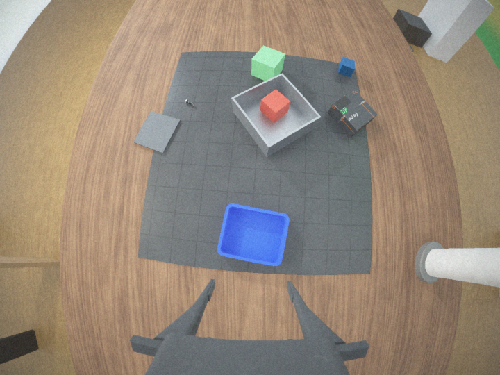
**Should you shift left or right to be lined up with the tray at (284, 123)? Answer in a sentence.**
Horizontally, the tray at (284, 123) is offset from the gripper to the right.

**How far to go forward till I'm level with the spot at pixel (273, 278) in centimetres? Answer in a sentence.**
Projected onto the approach axis, the distance from the fingertips to the spot at pixel (273, 278) comes to 20.3 centimetres.

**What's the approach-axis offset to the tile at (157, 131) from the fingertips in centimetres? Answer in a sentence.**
Only counting the approach direction, the tile at (157, 131) is forward of the fingertip plane by 26.7 centimetres.

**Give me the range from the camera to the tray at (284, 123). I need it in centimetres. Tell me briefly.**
The tray at (284, 123) sits 43.3 centimetres from the camera.

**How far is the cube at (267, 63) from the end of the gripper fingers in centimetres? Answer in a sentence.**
The gap from the gripper tips to the cube at (267, 63) is around 41.2 centimetres.

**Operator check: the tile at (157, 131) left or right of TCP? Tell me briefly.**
The tile at (157, 131) lies to the gripper's left.

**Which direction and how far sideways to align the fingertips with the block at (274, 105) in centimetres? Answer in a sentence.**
The left-right offset of the block at (274, 105) with respect to the end effector is 4.1 centimetres right.

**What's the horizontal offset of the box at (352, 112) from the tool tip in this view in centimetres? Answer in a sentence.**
Taken left-right from the claw, the box at (352, 112) is located 20.2 centimetres right.

